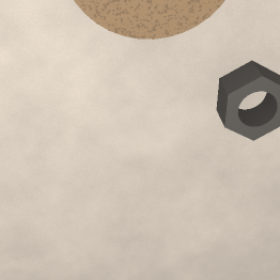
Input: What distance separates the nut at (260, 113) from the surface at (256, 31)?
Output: 5.2 centimeters
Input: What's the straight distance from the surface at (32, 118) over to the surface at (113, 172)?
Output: 6.4 centimeters
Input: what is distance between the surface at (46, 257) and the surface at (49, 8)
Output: 17.6 centimeters
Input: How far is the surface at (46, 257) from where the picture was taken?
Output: 44.9 centimeters
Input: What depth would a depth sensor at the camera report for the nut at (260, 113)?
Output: 40.0 centimeters
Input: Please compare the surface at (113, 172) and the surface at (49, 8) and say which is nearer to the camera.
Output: the surface at (49, 8)
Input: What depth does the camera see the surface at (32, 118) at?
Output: 38.9 centimeters
